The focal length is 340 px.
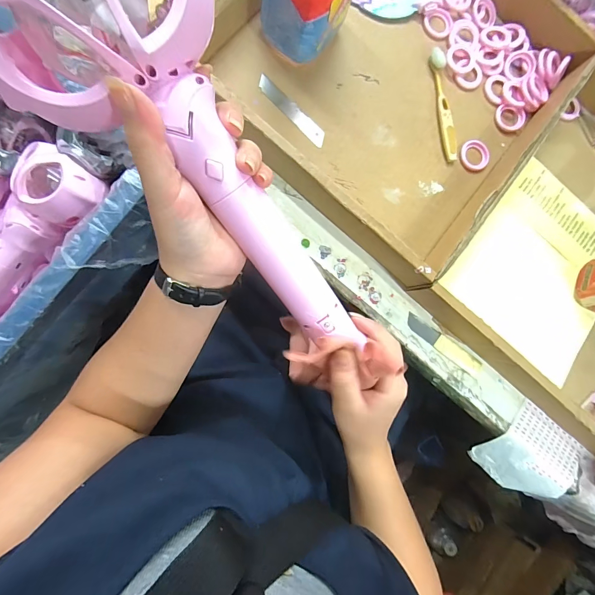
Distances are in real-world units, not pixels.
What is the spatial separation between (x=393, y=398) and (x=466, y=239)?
0.192 m

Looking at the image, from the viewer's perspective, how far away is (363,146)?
0.405m

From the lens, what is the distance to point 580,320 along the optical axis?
1.442ft

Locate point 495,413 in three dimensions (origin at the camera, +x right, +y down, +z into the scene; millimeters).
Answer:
(241, 142, 418)

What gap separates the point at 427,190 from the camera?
41.3cm

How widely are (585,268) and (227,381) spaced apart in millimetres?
472

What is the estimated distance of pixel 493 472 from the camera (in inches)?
17.69

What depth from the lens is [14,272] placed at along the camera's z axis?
382 mm

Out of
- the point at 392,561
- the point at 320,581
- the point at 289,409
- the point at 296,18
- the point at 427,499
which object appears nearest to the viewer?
the point at 320,581

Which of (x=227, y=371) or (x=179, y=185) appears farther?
(x=227, y=371)

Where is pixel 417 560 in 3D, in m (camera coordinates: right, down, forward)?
(0.118, 0.258, 0.336)

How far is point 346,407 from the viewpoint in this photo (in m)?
0.286

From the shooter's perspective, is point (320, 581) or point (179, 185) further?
point (320, 581)

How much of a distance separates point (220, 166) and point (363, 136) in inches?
10.32

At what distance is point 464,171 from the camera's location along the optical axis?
0.422m

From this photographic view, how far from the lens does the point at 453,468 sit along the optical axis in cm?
91.0

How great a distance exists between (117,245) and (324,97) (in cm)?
28.7

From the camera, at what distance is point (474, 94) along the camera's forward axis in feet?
1.420

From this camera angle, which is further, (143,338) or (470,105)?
(470,105)

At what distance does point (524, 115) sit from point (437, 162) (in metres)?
0.135

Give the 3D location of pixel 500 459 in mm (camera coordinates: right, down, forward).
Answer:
(260, 208, 437)

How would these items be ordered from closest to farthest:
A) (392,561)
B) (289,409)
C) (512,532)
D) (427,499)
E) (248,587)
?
(248,587)
(392,561)
(289,409)
(512,532)
(427,499)

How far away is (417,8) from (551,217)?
0.308 meters
